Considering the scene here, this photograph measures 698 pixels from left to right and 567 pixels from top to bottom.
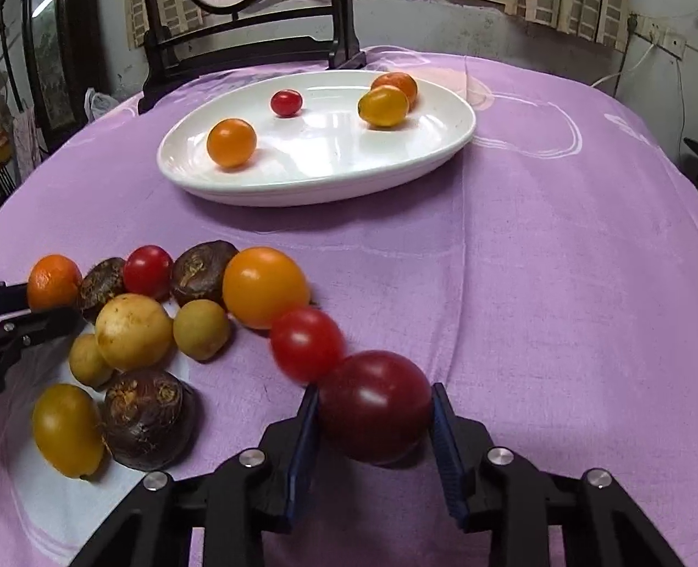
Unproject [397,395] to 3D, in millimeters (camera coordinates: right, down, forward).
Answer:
(14, 33, 96)

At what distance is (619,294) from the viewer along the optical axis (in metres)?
0.14

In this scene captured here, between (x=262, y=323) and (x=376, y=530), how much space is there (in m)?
0.09

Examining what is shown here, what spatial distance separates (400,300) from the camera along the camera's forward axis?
0.505 feet

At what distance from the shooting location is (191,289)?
14.8cm

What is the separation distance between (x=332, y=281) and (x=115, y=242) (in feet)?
0.56

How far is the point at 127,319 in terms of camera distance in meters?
0.12

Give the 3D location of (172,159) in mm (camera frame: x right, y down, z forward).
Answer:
(-138, -98, 225)

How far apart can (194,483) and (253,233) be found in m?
0.15

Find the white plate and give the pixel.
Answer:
[453, 131]

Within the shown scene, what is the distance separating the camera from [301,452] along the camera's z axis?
0.267 feet

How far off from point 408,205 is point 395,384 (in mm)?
130

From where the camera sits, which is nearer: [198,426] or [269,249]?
[198,426]

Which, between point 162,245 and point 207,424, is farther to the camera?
point 162,245

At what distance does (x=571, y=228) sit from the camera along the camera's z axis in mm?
171

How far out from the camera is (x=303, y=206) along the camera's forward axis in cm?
20.6

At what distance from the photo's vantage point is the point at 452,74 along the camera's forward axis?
0.35 m

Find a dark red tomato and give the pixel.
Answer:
[375, 405]

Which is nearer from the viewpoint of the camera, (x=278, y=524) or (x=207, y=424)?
(x=278, y=524)
